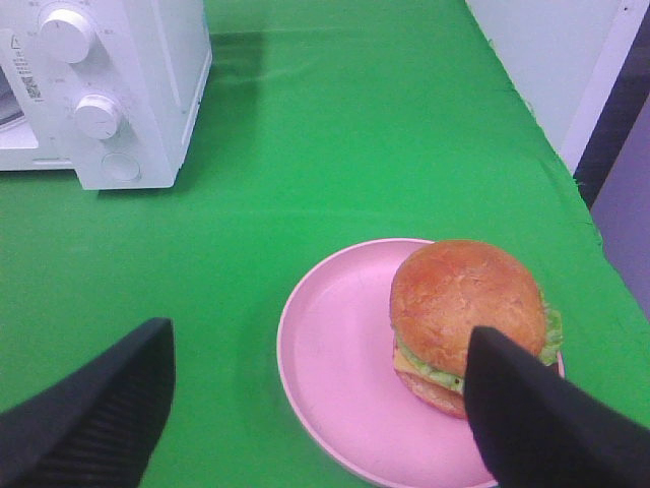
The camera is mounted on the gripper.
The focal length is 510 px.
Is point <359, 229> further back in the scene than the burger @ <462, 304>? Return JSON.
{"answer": true}
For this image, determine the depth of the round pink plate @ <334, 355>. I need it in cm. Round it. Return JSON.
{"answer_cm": 39}
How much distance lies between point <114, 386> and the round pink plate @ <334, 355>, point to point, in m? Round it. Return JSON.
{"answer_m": 0.32}
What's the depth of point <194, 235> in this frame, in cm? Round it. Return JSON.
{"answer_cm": 50}
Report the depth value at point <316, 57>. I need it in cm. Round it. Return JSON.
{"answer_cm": 77}
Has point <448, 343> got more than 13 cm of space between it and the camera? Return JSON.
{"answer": true}
